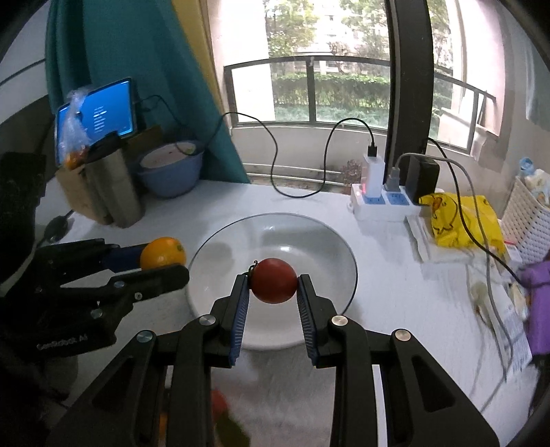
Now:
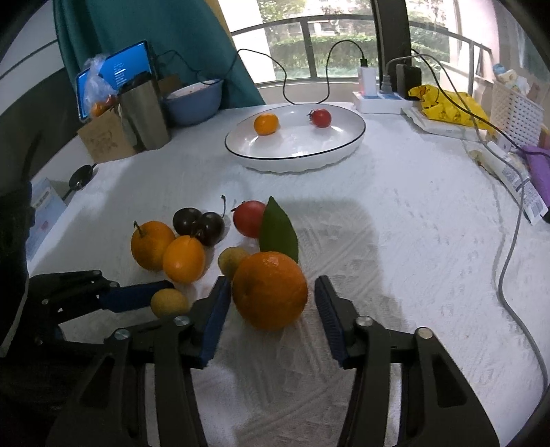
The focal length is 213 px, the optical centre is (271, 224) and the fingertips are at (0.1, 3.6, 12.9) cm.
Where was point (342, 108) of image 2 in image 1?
[333, 230]
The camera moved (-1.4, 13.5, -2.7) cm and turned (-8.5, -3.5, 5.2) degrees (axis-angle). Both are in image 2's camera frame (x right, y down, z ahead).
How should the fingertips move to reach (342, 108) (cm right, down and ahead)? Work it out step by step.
Match in image 1: (333, 230)
Lens distortion: too large to triangulate
Estimated depth ≈ 26.2 cm
Right of the camera ≈ 10.2 cm
Down from the camera ≈ -16.9 cm
From the fingertips = (right, down, depth) - fingertips = (10.2, -16.9, 26.2) - (0.1, 3.6, 12.9) = (10.1, -20.5, 13.3) cm
Between the fingers? no
